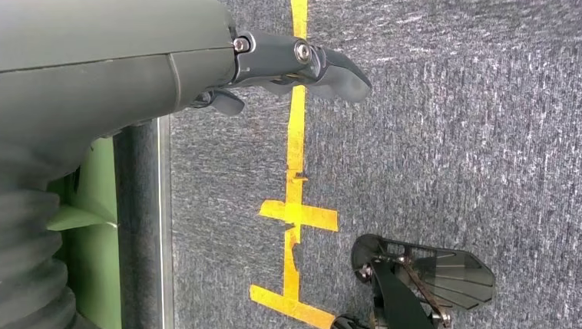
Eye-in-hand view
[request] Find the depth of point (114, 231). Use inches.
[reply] 41.7 inches
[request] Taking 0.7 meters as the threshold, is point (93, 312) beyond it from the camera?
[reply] Yep
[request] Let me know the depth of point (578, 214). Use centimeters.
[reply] 49.6 centimeters
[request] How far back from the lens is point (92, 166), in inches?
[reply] 43.7 inches
